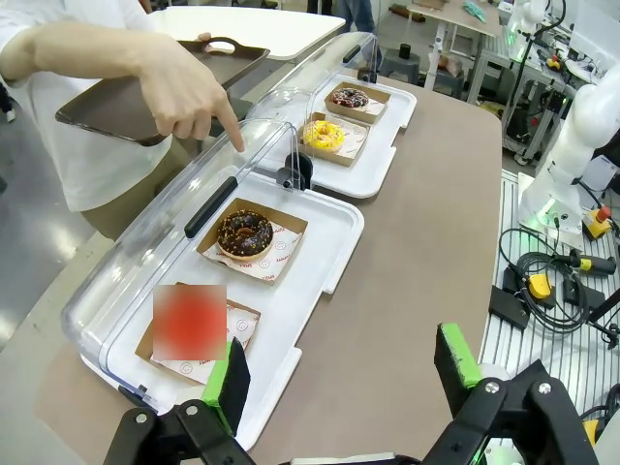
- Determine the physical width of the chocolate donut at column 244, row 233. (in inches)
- 3.7 in
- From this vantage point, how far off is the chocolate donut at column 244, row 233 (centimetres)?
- 56.8 cm
